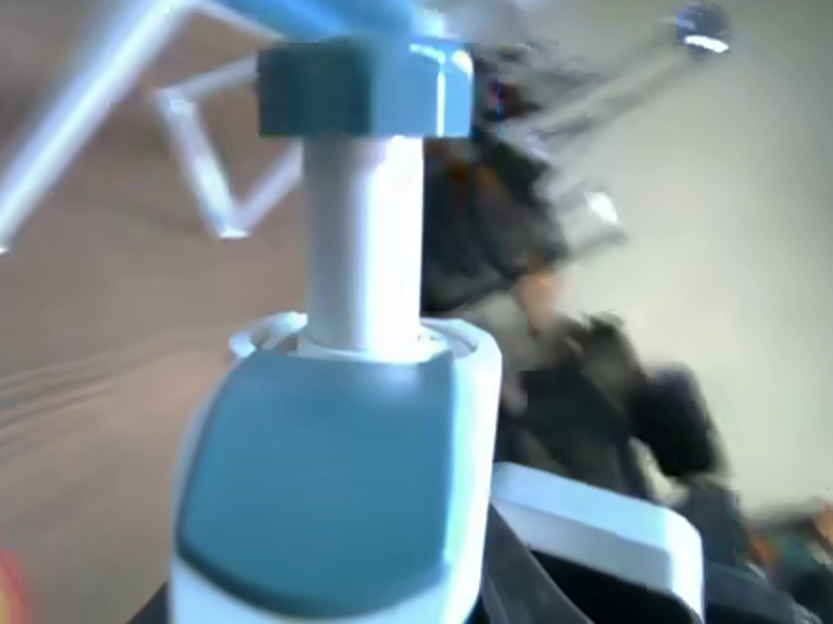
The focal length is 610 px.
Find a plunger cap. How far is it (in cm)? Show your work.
Location: (366, 88)
Endpoints: (365, 38), (365, 135)
Size in the image = 135 - 38 = 97 px
Physical size ≈ 1.0 cm
Depth = focal length × physical size / size in the image = 610 × 1.0 / 97 = 6.3 cm
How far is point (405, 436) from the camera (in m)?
0.066
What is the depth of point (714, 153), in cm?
355.9
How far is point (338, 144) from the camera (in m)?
0.067
